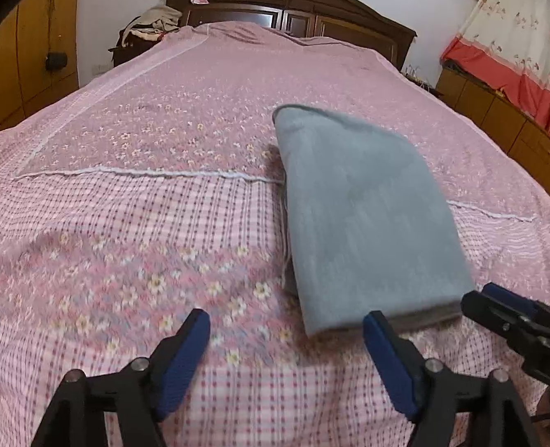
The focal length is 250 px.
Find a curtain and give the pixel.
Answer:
(542,67)

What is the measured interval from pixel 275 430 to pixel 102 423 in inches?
2.93

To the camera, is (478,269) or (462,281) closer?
(462,281)

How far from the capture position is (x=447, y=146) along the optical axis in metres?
0.380

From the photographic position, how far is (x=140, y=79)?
16.62 inches

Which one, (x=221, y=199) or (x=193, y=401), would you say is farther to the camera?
(x=221, y=199)

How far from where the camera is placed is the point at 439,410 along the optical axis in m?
0.045

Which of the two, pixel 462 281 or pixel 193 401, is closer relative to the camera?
pixel 193 401

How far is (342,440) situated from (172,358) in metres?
0.091

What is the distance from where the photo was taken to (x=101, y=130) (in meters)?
0.237

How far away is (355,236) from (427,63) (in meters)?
2.596

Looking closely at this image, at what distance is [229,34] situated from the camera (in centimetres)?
122.2

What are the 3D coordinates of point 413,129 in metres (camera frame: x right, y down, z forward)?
(0.251, -0.179, 0.392)

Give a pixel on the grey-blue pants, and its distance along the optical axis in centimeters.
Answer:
(361, 212), 15.1 centimeters

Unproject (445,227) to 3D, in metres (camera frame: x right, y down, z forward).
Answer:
(0.123, 0.000, 0.153)

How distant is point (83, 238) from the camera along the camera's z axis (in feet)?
0.408

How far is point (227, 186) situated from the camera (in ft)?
0.620

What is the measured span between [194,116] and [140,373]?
28.4 centimetres

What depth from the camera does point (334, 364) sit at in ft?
0.368
